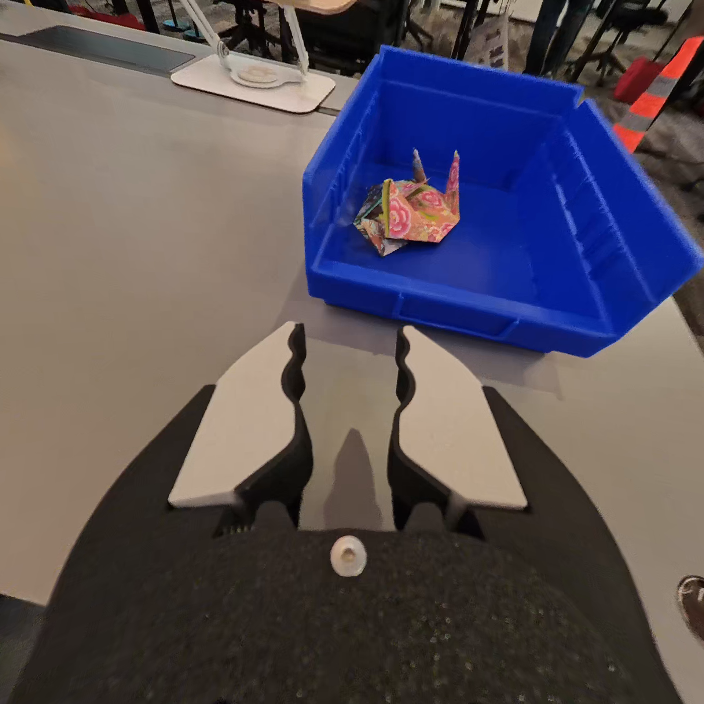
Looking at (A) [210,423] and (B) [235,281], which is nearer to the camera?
(A) [210,423]

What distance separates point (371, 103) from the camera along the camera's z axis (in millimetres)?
290

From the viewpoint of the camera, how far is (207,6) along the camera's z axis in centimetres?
284.8

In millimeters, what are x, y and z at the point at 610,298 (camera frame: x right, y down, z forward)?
(174, -36, 199)

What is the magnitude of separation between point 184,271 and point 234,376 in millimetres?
201

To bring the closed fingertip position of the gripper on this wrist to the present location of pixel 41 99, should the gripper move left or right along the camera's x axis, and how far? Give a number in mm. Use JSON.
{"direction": "left", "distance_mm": 394}

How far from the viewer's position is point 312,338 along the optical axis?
22.6 cm

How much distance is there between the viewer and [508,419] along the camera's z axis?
81 mm

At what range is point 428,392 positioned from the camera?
0.089m

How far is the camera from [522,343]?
0.703 feet

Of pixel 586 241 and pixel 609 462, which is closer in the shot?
pixel 609 462

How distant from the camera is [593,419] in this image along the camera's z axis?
0.213 meters

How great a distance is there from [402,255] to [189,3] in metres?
0.475

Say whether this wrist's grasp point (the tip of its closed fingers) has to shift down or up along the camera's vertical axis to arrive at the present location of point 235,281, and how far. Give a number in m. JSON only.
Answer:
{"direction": "up", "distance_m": 0.049}

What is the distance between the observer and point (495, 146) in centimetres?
35.2

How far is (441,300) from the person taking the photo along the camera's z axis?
19.3cm

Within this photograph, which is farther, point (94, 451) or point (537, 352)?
point (537, 352)

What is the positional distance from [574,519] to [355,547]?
4.4cm

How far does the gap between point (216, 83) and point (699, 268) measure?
61.5 centimetres

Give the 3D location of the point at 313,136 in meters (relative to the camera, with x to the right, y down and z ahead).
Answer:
(-0.053, -0.295, 0.405)

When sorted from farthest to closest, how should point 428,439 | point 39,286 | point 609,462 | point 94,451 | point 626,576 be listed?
point 39,286, point 609,462, point 94,451, point 428,439, point 626,576

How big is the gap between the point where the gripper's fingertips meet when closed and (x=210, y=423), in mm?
81

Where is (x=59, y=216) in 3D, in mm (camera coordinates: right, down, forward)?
(-264, -122, 266)

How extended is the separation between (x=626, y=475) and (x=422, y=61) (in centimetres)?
41.6

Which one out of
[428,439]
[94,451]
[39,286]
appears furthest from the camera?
[39,286]

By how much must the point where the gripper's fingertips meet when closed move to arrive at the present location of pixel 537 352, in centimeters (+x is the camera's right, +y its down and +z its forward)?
(15.2, 1.1, 9.8)

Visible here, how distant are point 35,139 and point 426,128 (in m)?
0.441
